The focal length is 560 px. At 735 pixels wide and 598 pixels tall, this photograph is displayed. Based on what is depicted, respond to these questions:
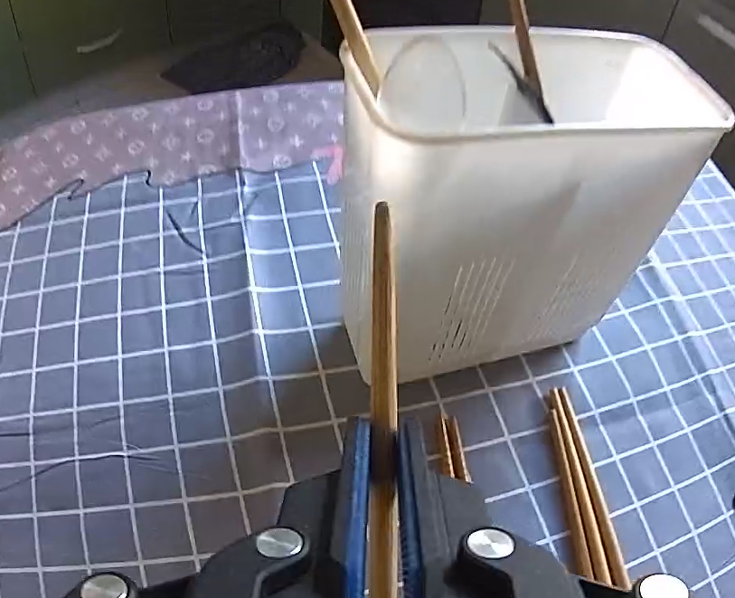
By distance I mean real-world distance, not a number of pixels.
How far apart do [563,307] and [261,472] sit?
0.159 m

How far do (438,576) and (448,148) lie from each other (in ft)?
0.356

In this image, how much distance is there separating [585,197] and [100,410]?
0.781 ft

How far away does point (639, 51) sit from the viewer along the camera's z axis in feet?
0.657

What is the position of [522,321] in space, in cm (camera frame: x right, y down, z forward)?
(7.1, 1.0, 24.9)

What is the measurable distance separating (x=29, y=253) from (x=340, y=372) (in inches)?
8.39

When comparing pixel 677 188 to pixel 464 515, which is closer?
pixel 464 515

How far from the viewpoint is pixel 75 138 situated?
372mm

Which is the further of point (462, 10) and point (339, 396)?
point (462, 10)

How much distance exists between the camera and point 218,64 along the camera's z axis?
165.9 centimetres

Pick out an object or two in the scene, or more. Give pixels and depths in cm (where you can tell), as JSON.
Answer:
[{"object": "wooden chopstick", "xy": [382, 341]}, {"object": "white slotted utensil holder", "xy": [521, 242], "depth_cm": 19.3}]

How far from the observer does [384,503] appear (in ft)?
0.365

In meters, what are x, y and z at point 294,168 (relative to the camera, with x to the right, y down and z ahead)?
(-0.048, -0.086, 0.359)

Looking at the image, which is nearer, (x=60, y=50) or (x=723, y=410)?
(x=723, y=410)

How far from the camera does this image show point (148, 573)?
20.8 cm

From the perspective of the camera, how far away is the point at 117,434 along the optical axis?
245 millimetres

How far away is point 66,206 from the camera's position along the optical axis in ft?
1.081

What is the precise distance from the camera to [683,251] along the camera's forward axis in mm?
347
